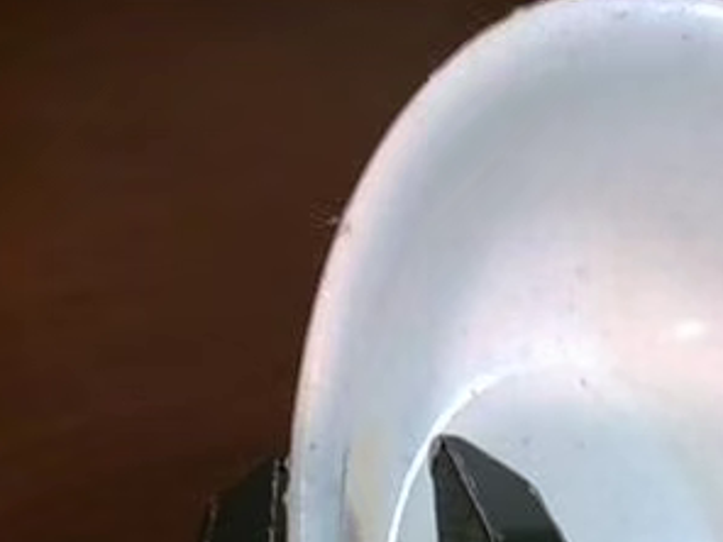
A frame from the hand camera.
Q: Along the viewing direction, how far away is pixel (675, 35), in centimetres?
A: ~12.8 cm.
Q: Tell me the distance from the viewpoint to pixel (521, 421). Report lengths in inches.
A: ~5.9 in.
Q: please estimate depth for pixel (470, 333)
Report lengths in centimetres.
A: ~14.4 cm.
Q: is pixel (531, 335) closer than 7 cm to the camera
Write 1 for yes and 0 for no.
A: 0
